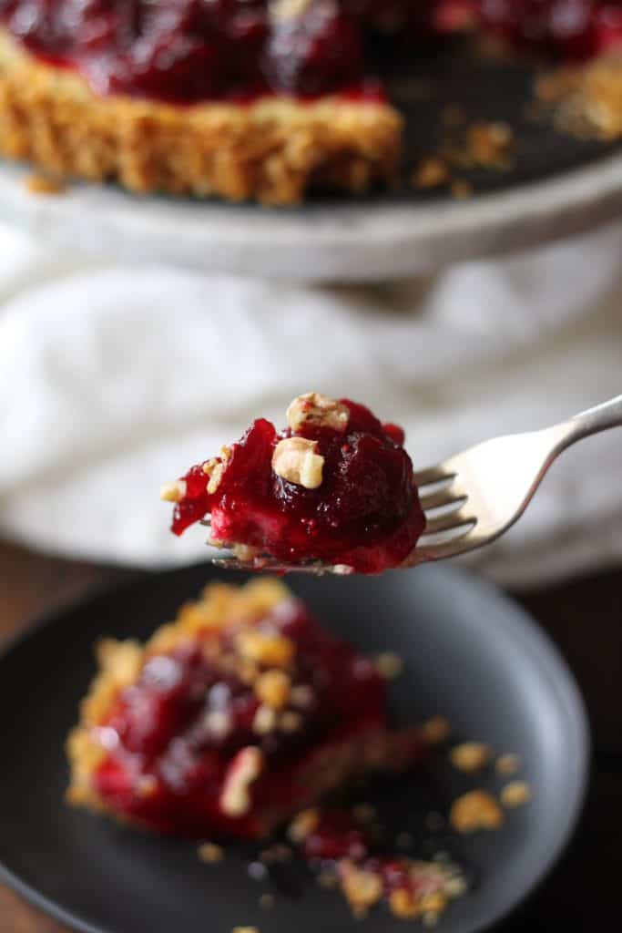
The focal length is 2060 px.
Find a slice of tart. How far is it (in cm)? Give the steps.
Location: (229, 718)
Edge pixels: (67, 749), (383, 688)
Apparent span = √((383 - 67)² + (749 - 688)²) = 322 px
Physical span ≈ 8.2 cm
Distance = focal length · physical span / apparent span = 2060 · 8.2 / 322 = 52.5 cm
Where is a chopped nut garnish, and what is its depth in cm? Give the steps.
Location: (240, 781)
Edge pixels: (229, 815), (254, 745)
Apparent span = √((254 - 229)² + (815 - 745)²) = 74 px
Physical span ≈ 1.8 cm
Distance = focal length · physical span / apparent span = 2060 · 1.8 / 74 = 50.1 cm
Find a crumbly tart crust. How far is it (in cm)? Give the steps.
Location: (133, 659)
Edge pixels: (68, 753), (268, 579)
Apparent span = √((268 - 68)² + (753 - 579)²) = 265 px
Physical span ≈ 7.1 cm
Distance = focal length · physical span / apparent span = 2060 · 7.1 / 265 = 55.2 cm
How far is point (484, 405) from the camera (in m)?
0.65
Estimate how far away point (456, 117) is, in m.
0.65
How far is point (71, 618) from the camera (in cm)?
56.0
